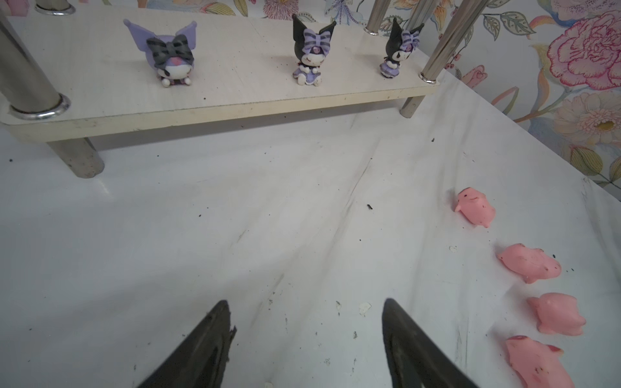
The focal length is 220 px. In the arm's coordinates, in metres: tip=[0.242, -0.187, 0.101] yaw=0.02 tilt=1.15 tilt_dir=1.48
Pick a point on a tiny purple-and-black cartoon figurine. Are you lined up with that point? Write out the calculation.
Tiny purple-and-black cartoon figurine: at (311, 43)
Going straight down, the gripper lands at: (277, 340)
Offset right in the image: about 0.005 m
Offset up in the image: about 0.227 m
Image right, in the arm's axes = (cos(yaw), sin(yaw)) = (cos(0.02), sin(0.02)) = (1.000, 0.020)
Image up, in the arm's axes = (-sin(yaw), cos(yaw)) = (-0.020, 1.000)
Move = offset right * image right + offset up * image up = 0.005 * (1.000, 0.020) + 0.227 * (-0.020, 1.000) = (0.000, 0.227) m
Target = tip + move = (0.242, -0.187) + (0.000, 0.227) = (0.242, 0.040) m
Distance to move = sqrt(0.000^2 + 0.227^2) = 0.227 m
Lined up (within 0.02 m)? 0.227 >= 0.02, so no
